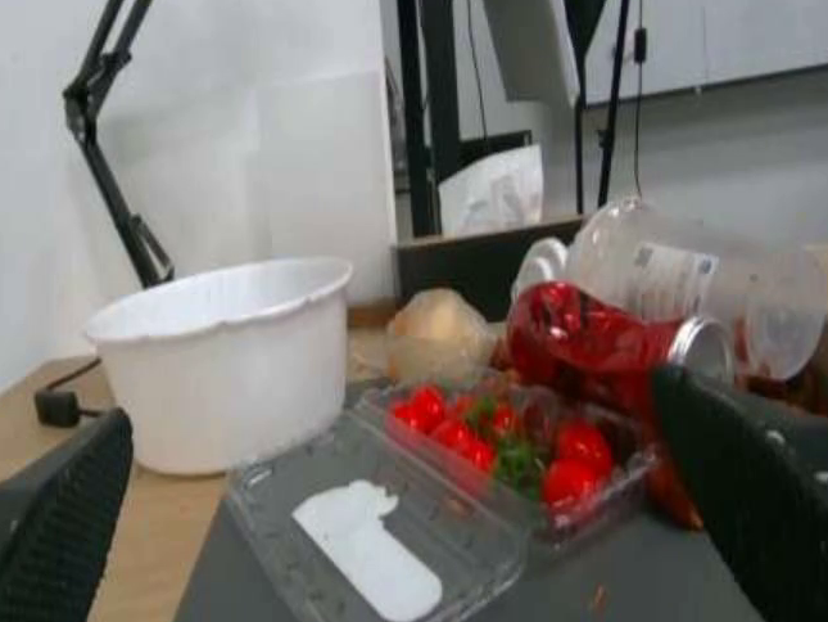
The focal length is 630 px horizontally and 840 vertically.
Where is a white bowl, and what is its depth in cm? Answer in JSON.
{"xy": [225, 363], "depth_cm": 44.7}
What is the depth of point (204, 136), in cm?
79.6
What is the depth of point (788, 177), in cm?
283.4
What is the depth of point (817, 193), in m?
2.845
